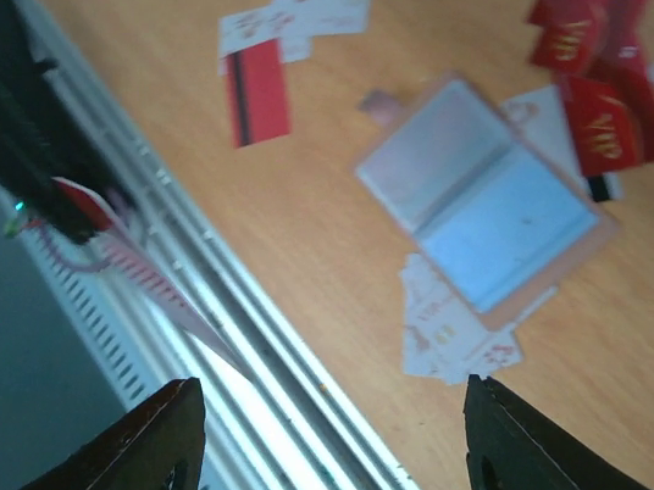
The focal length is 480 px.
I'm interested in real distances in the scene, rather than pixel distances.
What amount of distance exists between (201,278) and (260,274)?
5.5cm

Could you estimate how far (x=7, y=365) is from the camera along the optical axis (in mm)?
473

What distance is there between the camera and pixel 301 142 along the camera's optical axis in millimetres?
381

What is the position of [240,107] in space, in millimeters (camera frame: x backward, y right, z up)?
(-404, -73, 116)

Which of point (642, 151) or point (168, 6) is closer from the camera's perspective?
point (642, 151)

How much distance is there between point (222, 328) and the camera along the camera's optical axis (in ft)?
1.29

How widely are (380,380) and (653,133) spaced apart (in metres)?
0.24

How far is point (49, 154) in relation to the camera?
0.347 feet

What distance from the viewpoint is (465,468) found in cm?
32.0

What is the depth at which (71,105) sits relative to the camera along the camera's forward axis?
476mm

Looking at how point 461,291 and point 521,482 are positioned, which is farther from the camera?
point 461,291

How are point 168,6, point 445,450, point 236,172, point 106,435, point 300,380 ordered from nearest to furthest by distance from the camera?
1. point 106,435
2. point 445,450
3. point 300,380
4. point 236,172
5. point 168,6

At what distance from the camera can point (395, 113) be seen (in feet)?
1.16

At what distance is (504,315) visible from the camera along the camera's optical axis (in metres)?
0.31

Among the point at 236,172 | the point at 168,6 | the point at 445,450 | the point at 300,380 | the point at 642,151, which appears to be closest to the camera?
the point at 642,151

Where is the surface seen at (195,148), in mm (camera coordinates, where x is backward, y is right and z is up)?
(-418, -115, 85)

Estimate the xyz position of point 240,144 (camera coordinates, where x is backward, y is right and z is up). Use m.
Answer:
(-0.402, -0.072, 0.085)

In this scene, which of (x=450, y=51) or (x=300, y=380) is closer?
(x=450, y=51)

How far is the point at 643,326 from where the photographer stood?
0.947 ft

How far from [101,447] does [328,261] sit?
0.30 meters

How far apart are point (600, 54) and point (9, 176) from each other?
34.0 centimetres

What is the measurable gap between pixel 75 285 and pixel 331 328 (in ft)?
0.84

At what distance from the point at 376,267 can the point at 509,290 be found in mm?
93
